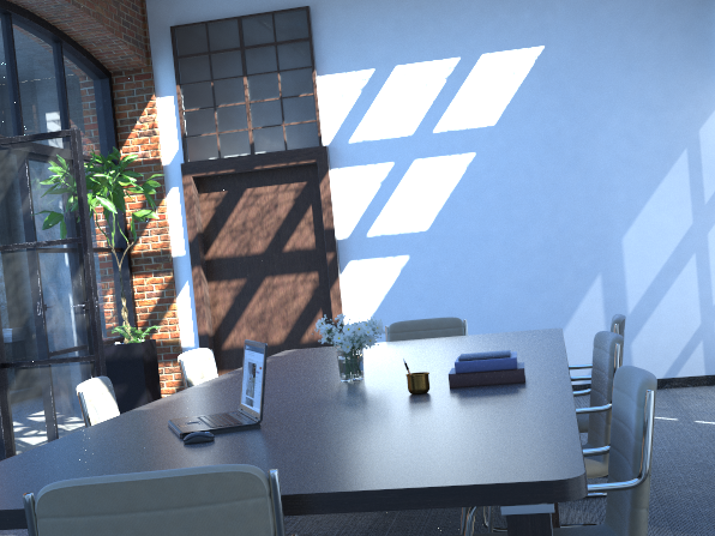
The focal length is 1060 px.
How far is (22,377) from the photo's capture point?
24.7ft

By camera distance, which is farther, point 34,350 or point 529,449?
point 34,350

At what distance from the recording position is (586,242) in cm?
938

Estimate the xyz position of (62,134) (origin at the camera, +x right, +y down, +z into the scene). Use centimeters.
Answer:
(-205, -92, 740)

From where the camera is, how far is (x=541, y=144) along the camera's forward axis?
371 inches

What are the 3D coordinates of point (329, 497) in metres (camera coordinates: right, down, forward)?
(-0.06, 0.52, 2.41)

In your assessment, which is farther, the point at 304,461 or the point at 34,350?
the point at 34,350

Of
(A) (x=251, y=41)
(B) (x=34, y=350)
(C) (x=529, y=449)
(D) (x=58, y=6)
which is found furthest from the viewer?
(A) (x=251, y=41)

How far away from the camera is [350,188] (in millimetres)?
9739

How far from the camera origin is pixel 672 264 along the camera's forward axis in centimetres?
926

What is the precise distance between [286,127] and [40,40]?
227 centimetres

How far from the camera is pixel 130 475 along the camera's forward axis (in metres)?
2.25

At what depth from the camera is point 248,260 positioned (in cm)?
998

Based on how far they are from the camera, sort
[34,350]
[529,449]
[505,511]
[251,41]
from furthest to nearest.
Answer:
[251,41]
[34,350]
[529,449]
[505,511]

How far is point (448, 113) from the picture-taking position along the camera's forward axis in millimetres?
9571

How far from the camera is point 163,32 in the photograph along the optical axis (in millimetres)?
10025

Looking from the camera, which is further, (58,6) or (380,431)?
(58,6)

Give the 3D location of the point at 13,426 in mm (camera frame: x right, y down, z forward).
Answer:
(-2470, 1138, 7548)

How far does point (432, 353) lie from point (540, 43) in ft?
14.8

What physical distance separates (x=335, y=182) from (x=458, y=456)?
7179mm

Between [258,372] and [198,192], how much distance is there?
6619 mm

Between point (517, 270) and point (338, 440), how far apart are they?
6.54 meters

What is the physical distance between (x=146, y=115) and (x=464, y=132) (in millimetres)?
2975
